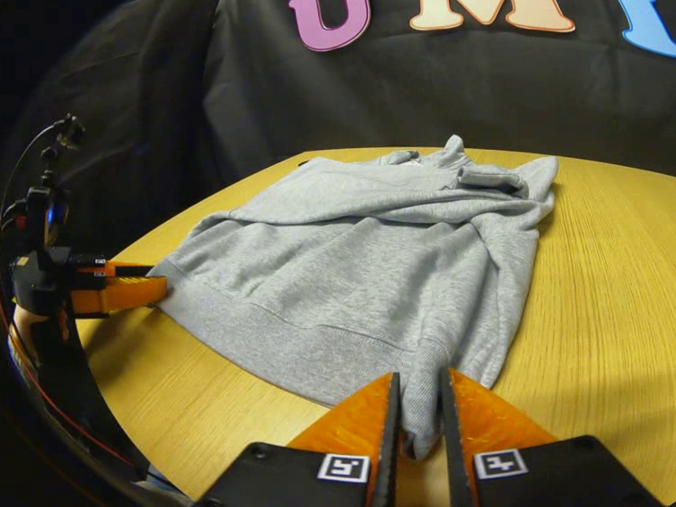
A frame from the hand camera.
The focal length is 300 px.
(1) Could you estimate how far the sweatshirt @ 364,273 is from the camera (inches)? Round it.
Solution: 9
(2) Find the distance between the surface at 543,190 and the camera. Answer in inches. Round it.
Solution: 10
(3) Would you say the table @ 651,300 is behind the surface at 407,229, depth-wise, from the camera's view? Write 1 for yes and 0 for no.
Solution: 0
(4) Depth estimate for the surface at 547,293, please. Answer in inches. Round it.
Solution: 7
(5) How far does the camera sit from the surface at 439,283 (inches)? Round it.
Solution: 8
